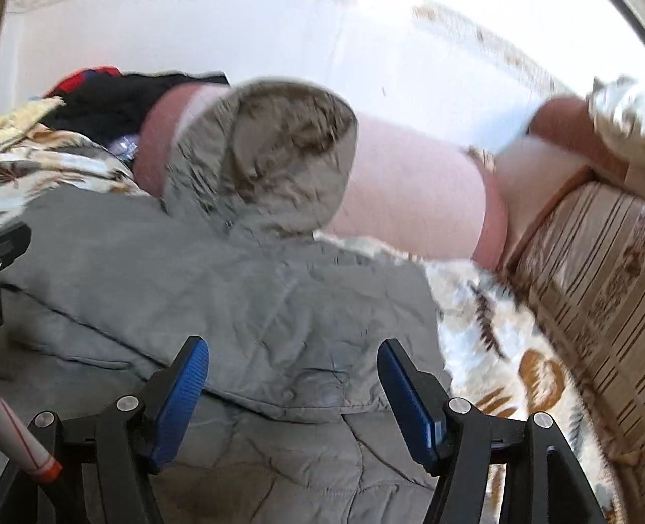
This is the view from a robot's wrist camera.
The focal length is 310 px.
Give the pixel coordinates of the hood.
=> (268, 155)
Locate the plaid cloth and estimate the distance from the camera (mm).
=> Plaid cloth not visible.
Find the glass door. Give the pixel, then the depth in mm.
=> Not in view.
